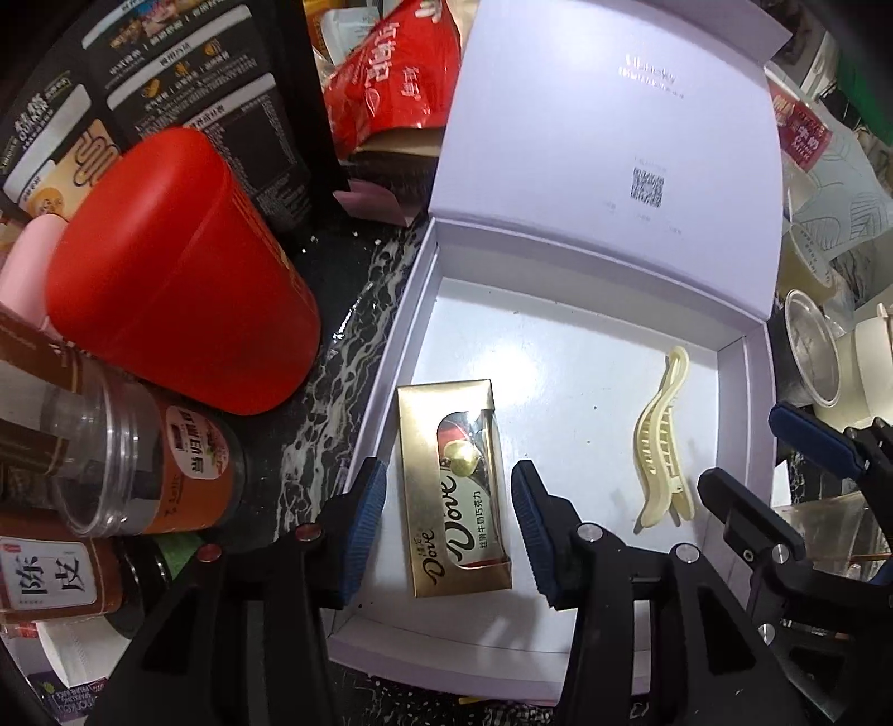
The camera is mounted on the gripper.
How far away does the gold Dove chocolate box at pixel x=447, y=427 sit from the point where this was shot? 15.1 cm
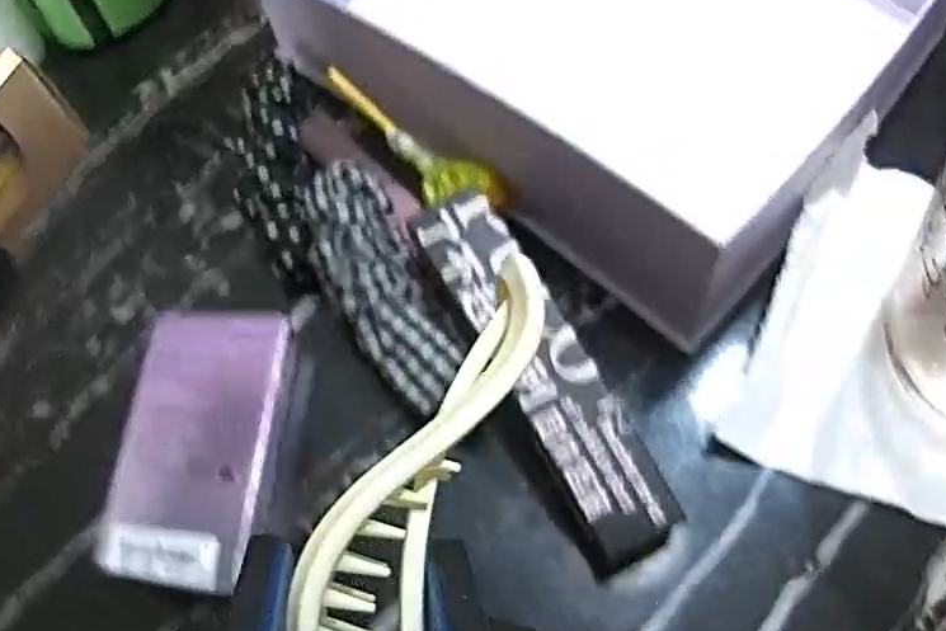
How far away does the small purple box at pixel x=215, y=411 sit from the point where this was shot? 24.7 cm
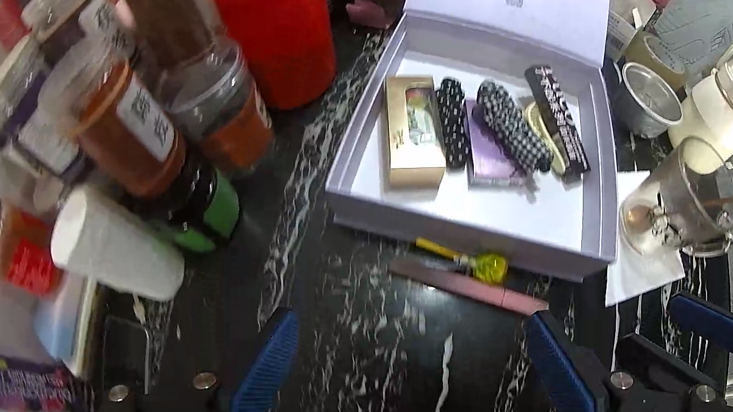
How far away does the box at pixel x=412, y=137 sit from the point where this was shot? 25.9 cm
